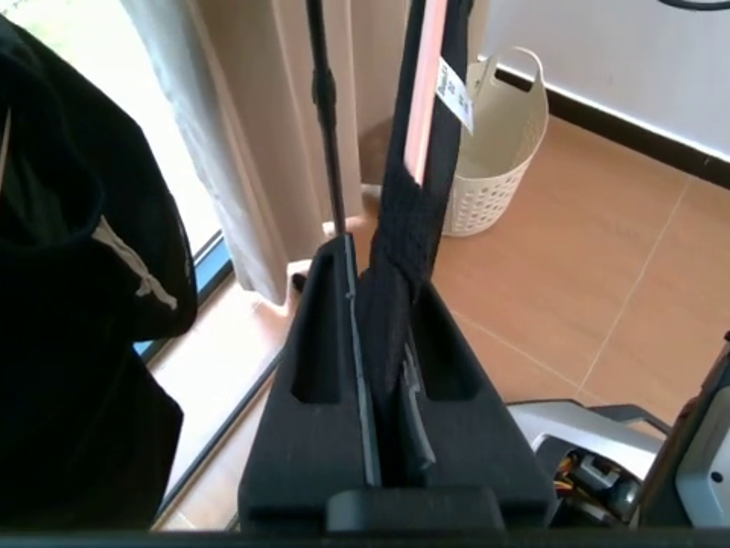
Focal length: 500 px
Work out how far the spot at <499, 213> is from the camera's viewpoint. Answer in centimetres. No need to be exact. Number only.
145

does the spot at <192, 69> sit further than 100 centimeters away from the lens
nope

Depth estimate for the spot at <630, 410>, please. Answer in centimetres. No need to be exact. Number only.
103

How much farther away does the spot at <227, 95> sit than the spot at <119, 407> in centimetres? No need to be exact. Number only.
28

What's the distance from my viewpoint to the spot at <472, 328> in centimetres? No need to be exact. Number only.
136

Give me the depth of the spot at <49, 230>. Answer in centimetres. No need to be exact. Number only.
42

